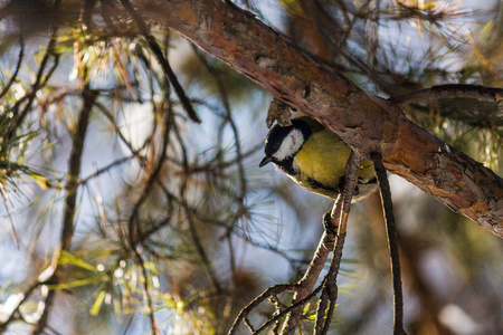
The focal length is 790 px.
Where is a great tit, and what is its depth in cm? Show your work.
Location: (315, 159)
Opposite edges: (268, 133), (375, 189)
Span in the image = √((375 − 268)² + (189 − 133)²) = 121 px
Physical span ≈ 8.8 cm
Distance from the camera = focal length × physical span ÷ span in the image = 790 × 8.8 ÷ 121 = 57.5 cm
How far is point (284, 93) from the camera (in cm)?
45.0
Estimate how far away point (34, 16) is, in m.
0.36
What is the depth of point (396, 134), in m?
0.47
